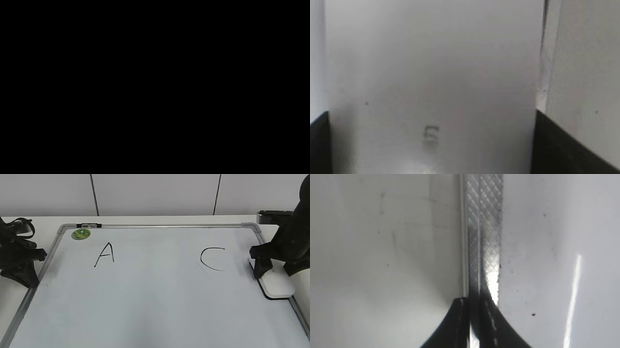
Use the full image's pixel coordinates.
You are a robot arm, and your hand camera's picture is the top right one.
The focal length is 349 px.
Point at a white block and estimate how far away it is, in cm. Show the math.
Pixel: (433, 87)
Edge pixels: (330, 85), (536, 85)
Size in pixels = 536 - 330 = 206 px
Physical size ≈ 5.8 cm
Depth = focal length * physical size / size in pixels = 349 * 5.8 / 206 = 9.8 cm
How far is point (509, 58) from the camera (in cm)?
9.6
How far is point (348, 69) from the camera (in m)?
0.098
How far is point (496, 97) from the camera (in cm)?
9.8
